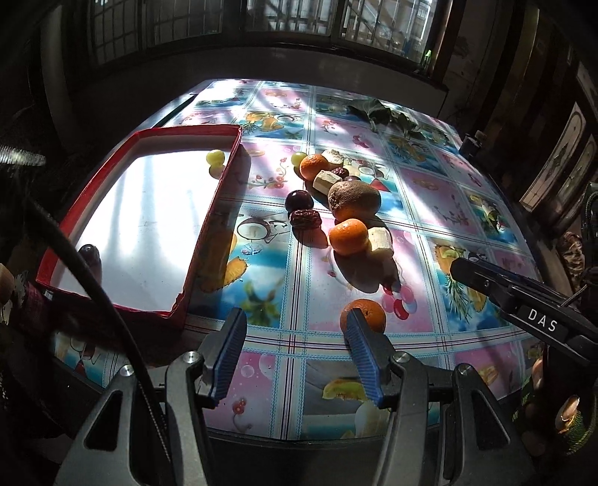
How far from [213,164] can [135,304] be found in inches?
7.96

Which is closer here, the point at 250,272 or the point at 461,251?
the point at 250,272

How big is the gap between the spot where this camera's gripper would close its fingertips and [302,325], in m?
0.054

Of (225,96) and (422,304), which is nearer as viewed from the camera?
(422,304)

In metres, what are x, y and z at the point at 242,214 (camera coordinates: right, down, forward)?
(-0.058, -0.042, 0.241)

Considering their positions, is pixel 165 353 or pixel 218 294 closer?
pixel 165 353

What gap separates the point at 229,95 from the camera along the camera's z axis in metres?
0.466

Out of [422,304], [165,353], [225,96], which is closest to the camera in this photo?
[165,353]

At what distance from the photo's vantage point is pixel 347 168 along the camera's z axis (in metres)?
0.316

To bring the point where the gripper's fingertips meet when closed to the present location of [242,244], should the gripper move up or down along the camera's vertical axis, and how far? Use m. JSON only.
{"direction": "up", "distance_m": 0.043}

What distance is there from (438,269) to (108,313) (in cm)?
28.2

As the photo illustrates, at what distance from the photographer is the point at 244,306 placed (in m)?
0.183

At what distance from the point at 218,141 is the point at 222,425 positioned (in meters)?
0.361

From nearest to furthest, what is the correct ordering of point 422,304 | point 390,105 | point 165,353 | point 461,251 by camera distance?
point 165,353 → point 422,304 → point 461,251 → point 390,105

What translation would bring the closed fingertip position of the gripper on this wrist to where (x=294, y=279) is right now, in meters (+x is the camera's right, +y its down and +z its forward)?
(-0.002, -0.011, 0.073)

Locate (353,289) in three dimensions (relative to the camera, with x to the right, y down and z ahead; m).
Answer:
(0.051, 0.033, 0.203)

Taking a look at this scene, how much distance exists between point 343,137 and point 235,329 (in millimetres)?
386

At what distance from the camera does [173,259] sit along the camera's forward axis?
0.195m

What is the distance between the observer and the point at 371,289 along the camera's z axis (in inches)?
8.10

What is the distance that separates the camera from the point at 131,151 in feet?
0.936

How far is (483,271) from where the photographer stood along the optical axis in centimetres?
12.3

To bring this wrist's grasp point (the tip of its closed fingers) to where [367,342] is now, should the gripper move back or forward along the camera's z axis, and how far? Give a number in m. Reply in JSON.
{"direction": "back", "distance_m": 0.041}

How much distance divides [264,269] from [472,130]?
1725 mm

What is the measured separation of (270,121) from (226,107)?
136mm

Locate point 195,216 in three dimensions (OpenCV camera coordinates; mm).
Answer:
(-108, -40, 229)

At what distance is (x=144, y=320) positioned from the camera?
0.491ft

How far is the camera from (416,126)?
480 millimetres
